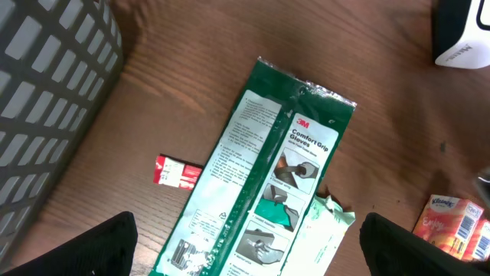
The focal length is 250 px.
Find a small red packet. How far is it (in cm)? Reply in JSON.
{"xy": [178, 173], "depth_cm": 30.4}
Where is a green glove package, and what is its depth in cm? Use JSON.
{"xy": [233, 234], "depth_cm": 28.4}
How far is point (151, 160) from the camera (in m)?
0.307
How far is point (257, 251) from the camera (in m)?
0.281
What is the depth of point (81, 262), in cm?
6.7
